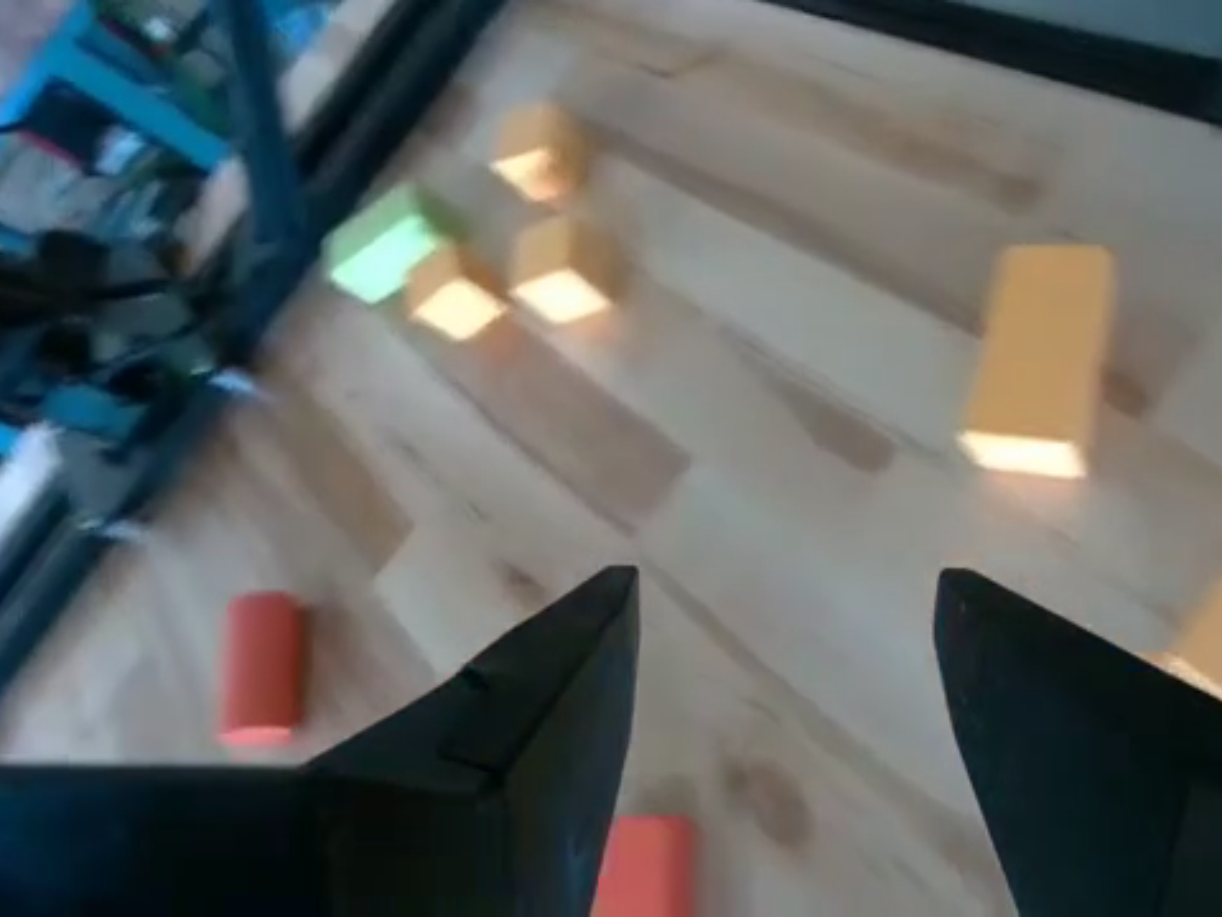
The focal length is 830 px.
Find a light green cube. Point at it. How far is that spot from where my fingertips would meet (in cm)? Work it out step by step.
Where the fingertips would meet: pixel (802, 610), depth ≈ 11.0 cm
Light green cube: pixel (406, 225), depth ≈ 41.2 cm
Forward = object depth - fingertip depth = 41.2 - 11.0 = 30.2 cm
Right of the fingertips ≈ -17.1 cm
Down from the fingertips ≈ -14.0 cm
Total distance = sqrt(forward^2 + right^2 + down^2) = sqrt(30.2^2 + (-17.1)^2 + (-14.0)^2) = 37.4 cm
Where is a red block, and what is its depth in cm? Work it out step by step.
Location: (266, 638)
Edges: (259, 743), (267, 591)
Span in the image = sqrt((267 - 259)^2 + (743 - 591)^2) = 152 px
Real span ≈ 6.5 cm
Depth = focal length * real span / span in the image = 830 * 6.5 / 152 = 35.5 cm
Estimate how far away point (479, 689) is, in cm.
7.1
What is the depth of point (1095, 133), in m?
0.275
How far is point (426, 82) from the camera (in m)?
0.483
